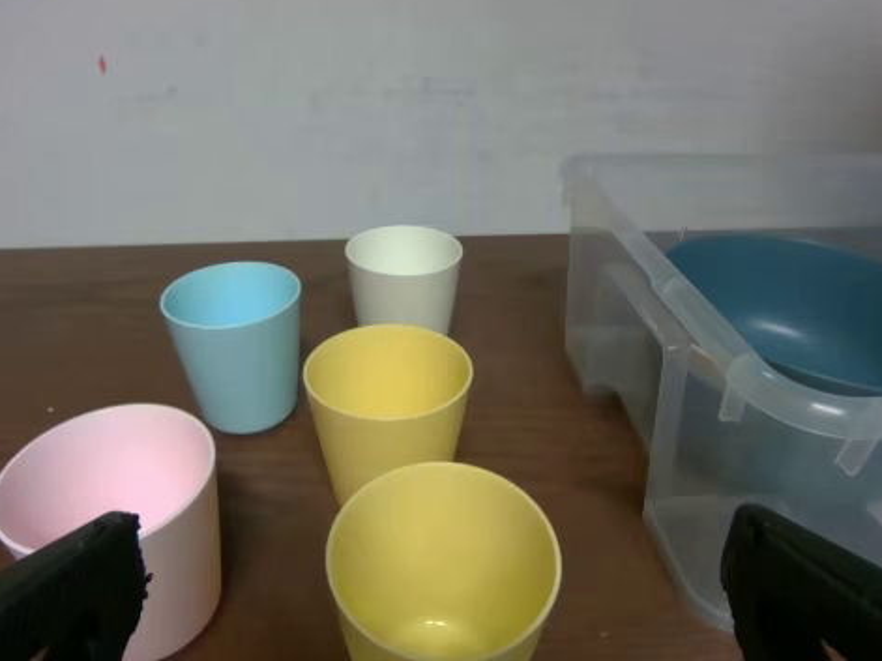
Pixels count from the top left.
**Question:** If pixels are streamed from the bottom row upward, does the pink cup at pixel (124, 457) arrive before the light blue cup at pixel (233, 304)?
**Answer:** yes

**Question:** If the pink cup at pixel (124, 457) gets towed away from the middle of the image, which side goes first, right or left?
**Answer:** left

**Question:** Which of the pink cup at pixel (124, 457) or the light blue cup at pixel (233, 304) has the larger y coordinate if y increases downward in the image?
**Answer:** the pink cup

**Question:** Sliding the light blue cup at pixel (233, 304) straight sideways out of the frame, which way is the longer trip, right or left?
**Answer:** right

